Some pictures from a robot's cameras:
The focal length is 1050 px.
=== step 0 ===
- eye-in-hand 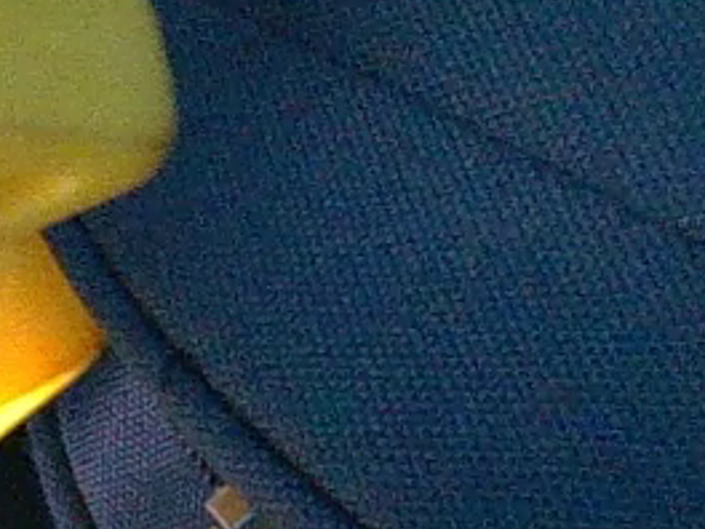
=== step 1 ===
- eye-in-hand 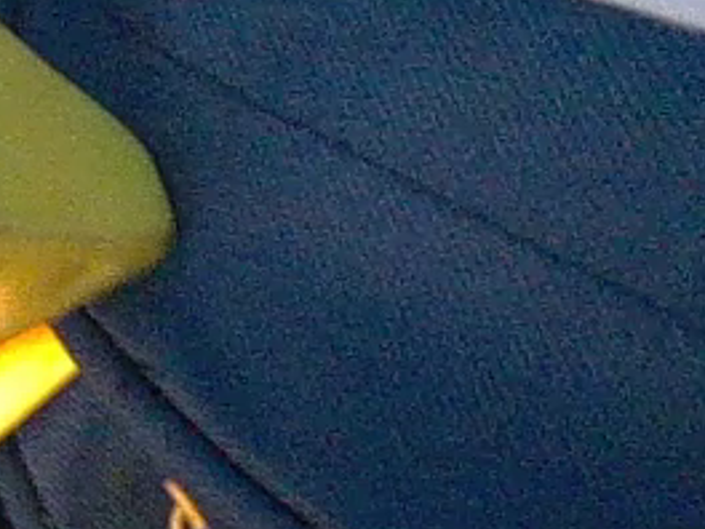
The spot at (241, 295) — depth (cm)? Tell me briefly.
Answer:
Maybe 10.3 cm.
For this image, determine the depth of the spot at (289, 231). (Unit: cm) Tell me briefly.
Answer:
Roughly 10.1 cm from the viewpoint.
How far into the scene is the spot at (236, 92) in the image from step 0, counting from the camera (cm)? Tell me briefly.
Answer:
The spot at (236, 92) in the image from step 0 sits about 10.7 cm away.
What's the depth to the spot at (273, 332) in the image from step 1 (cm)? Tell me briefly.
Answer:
The depth is 10.1 cm.
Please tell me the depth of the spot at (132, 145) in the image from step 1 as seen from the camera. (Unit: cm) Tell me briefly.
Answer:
Its depth is about 11.0 cm.
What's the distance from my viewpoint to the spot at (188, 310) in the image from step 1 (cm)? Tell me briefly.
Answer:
It's roughly 10.6 cm from the lens.
